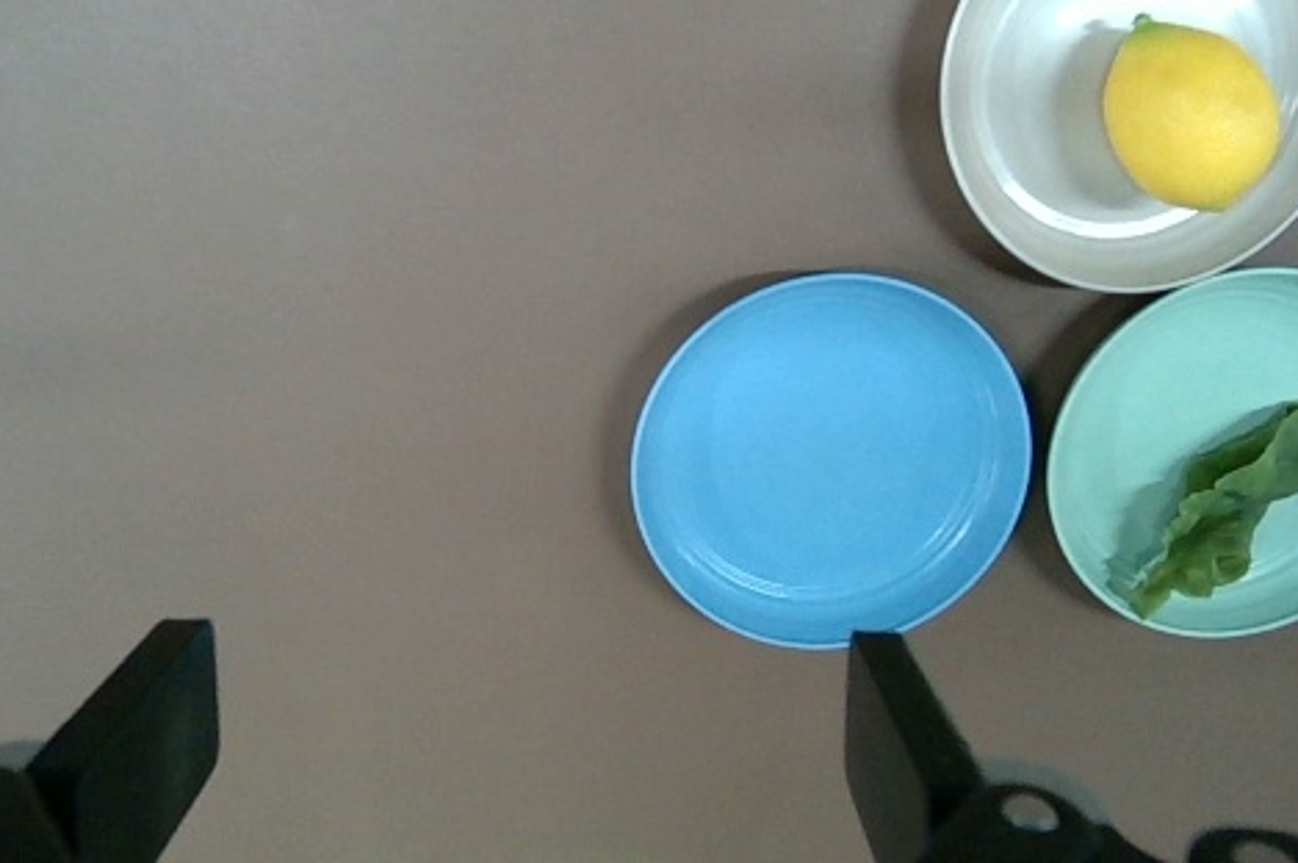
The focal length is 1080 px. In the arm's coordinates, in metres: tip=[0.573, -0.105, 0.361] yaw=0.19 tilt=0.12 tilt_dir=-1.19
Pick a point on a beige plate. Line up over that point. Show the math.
Beige plate: pixel (1008, 167)
Spot straight below the gripper: (562, 254)
Error right in the picture: about 0.213 m
Error up in the picture: about 0.039 m
Picture right, in the arm's axes = (cos(yaw), sin(yaw)) = (cos(0.19), sin(0.19)) = (0.982, 0.189)
Picture up, in the arm's axes = (-sin(yaw), cos(yaw)) = (-0.189, 0.982)
Move = error right * picture right + error up * picture up = 0.213 * (0.982, 0.189) + 0.039 * (-0.189, 0.982) = (0.202, 0.079) m
New position = tip + move = (0.573, -0.105) + (0.202, 0.079) = (0.775, -0.026) m
Length of the move = sqrt(0.202^2 + 0.079^2) = 0.217 m
Lined up already (within 0.02 m)? 0.217 >= 0.02, so no
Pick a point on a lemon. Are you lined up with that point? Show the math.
Lemon: pixel (1194, 114)
Spot straight below the gripper: (562, 254)
Error right in the picture: about 0.271 m
Error up in the picture: about 0.066 m
Picture right, in the arm's axes = (cos(yaw), sin(yaw)) = (cos(0.19), sin(0.19)) = (0.982, 0.189)
Picture up, in the arm's axes = (-sin(yaw), cos(yaw)) = (-0.189, 0.982)
Move = error right * picture right + error up * picture up = 0.271 * (0.982, 0.189) + 0.066 * (-0.189, 0.982) = (0.254, 0.116) m
New position = tip + move = (0.573, -0.105) + (0.254, 0.116) = (0.827, 0.011) m
Length of the move = sqrt(0.254^2 + 0.116^2) = 0.279 m
Lined up (within 0.02 m)? 0.279 >= 0.02, so no
